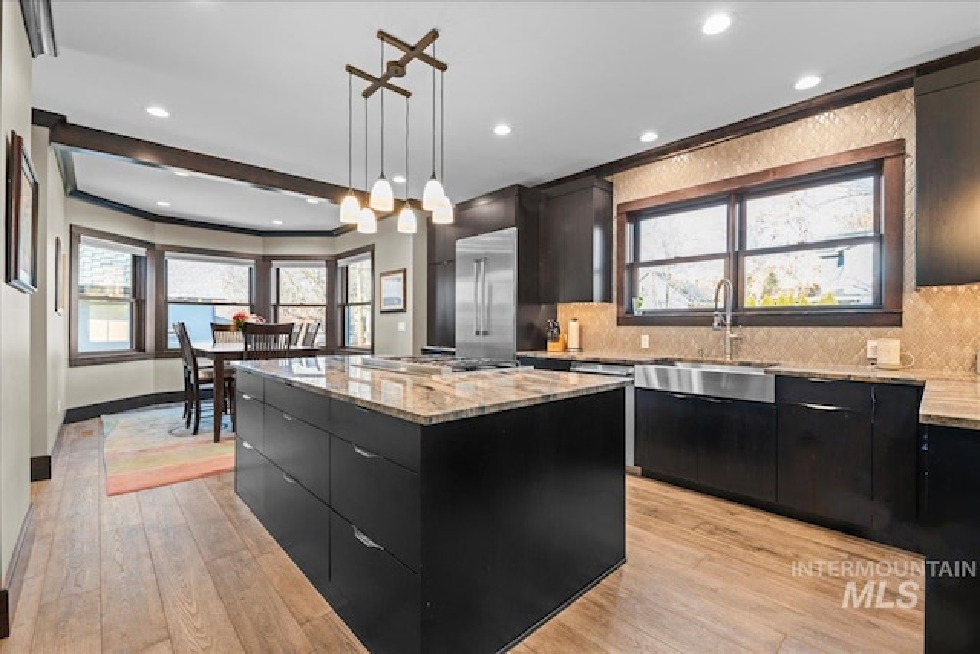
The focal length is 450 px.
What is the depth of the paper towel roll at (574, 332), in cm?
459.4
